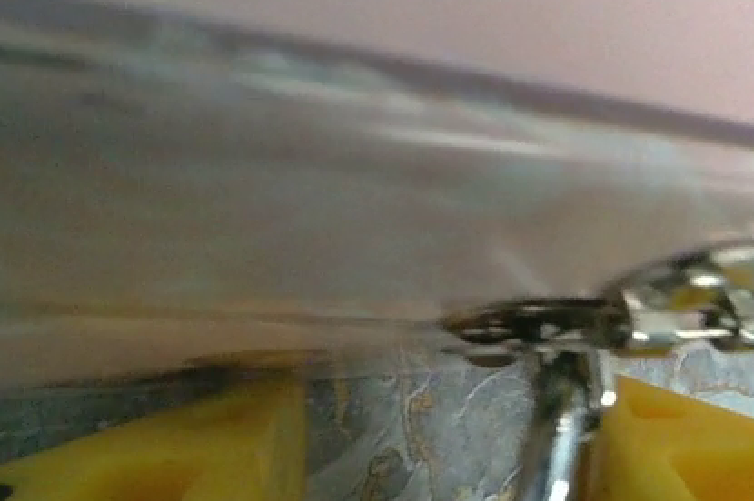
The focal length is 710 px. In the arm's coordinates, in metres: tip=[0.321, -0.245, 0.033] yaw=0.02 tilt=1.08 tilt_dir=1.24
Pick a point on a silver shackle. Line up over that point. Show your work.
Silver shackle: at (560, 474)
Going straight down, the gripper lands at: (354, 430)
Gap right in the image ≈ 0.007 m
Gap up in the image ≈ -0.009 m
Image right, in the arm's axes = (cos(yaw), sin(yaw)) = (cos(0.02), sin(0.02)) = (1.000, 0.020)
Image up, in the arm's axes = (-sin(yaw), cos(yaw)) = (-0.020, 1.000)
Move = gap right × image right + gap up × image up = 0.007 × (1.000, 0.020) + (-0.009) × (-0.020, 1.000) = (0.007, -0.009) m
Goal = tip + move = (0.321, -0.245) + (0.007, -0.009) = (0.328, -0.254) m
Length of the move = √(0.007² + (-0.009)²) = 0.011 m
Lined up before the move (within 0.02 m)? 0.011 < 0.02, so yes
